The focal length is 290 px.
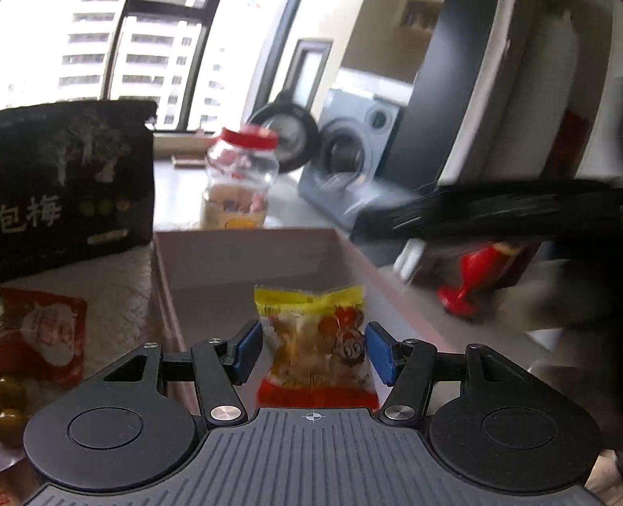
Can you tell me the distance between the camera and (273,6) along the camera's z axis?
72.64 inches

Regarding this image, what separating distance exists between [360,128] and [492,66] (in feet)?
2.83

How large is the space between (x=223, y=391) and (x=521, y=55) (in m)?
1.81

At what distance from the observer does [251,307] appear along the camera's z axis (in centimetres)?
27.7

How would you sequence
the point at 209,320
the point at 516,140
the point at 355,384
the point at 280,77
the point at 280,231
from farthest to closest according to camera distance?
1. the point at 280,77
2. the point at 516,140
3. the point at 280,231
4. the point at 209,320
5. the point at 355,384

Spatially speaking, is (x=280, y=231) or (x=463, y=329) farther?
(x=463, y=329)

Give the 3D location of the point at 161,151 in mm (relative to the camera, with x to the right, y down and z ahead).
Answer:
(-1173, -803, 2011)

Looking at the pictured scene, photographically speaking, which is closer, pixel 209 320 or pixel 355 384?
pixel 355 384

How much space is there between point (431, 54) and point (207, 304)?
1.62m

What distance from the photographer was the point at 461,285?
1.48 m

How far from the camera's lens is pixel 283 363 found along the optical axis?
0.434 feet

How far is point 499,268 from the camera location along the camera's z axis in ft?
3.90

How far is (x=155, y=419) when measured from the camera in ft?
0.18

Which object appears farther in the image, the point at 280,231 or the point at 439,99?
the point at 439,99

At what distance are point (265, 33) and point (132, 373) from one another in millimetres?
2736

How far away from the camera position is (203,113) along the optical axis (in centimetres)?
219.7

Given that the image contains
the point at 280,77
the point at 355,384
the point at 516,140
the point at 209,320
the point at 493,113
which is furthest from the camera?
the point at 280,77

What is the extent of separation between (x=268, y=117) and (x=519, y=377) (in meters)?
1.93

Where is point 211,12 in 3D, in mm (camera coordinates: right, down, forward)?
(-764, -1838, 1587)

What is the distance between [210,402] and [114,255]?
0.28m

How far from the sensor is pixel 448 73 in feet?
3.80

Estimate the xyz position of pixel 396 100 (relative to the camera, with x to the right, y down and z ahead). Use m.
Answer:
(0.470, -0.851, 1.445)

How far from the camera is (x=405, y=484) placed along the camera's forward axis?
0.130 feet
